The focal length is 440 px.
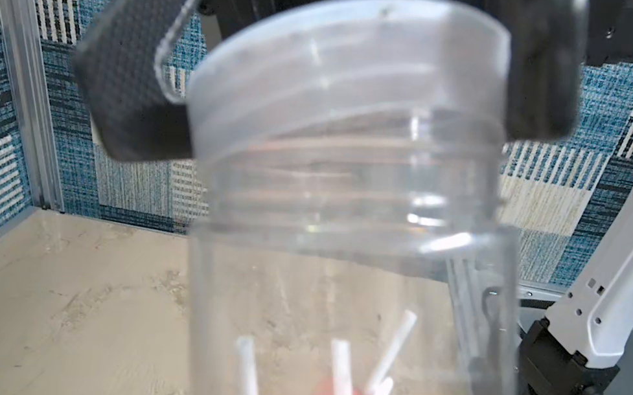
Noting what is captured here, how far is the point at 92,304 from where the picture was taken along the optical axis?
0.576 metres

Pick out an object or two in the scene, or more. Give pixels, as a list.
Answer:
- clear plastic jar (357, 274)
- translucent white lid (350, 67)

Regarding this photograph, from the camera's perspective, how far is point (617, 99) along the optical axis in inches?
23.67

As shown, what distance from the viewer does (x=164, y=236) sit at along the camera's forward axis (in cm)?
71.7

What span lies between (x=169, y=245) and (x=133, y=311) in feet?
0.472

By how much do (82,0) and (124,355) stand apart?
0.462m

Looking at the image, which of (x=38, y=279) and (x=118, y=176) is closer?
(x=38, y=279)

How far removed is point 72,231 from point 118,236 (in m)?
0.065

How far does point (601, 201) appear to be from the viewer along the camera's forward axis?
26.45 inches

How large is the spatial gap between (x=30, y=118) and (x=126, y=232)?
0.721 feet

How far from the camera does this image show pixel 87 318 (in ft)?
1.821

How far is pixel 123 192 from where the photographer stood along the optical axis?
778 millimetres

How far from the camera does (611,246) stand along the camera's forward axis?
368mm

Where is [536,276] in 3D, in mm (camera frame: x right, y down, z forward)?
(394, 132, 742)

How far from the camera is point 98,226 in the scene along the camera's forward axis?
2.361 feet

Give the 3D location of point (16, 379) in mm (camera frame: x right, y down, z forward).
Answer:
(-311, 180, 478)
